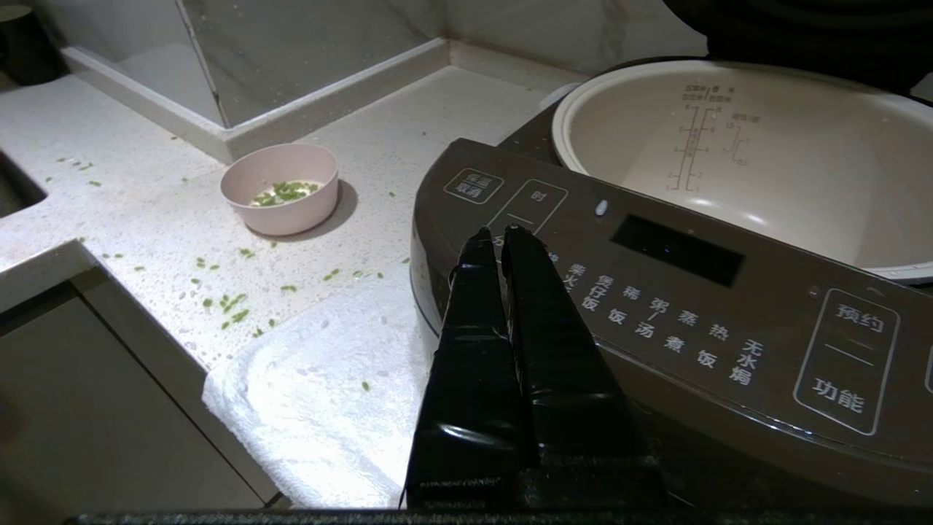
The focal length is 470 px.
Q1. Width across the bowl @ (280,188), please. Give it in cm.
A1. The estimated width of the bowl @ (280,188) is 12.0 centimeters.

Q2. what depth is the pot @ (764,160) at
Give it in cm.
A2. The camera sees the pot @ (764,160) at a depth of 37.4 centimeters.

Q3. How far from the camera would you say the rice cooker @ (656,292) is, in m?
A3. The rice cooker @ (656,292) is at a depth of 0.152 meters.

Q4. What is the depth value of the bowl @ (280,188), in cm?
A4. In camera coordinates, the bowl @ (280,188) has a depth of 53.2 centimeters.

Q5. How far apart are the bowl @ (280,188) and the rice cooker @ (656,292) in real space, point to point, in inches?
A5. The bowl @ (280,188) and the rice cooker @ (656,292) are 18.9 inches apart.

